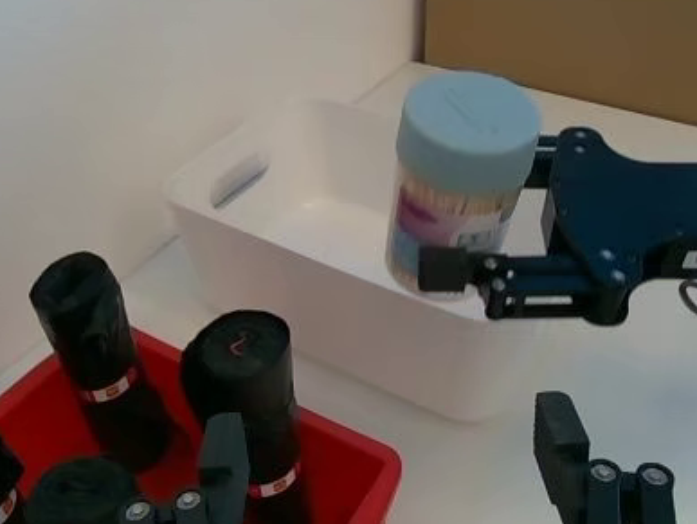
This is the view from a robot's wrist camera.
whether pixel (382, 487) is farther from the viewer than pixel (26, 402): No
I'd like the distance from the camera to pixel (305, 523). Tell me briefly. Approximately 43.4 cm.
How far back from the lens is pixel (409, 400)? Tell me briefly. Roughly 52.0 cm from the viewpoint.
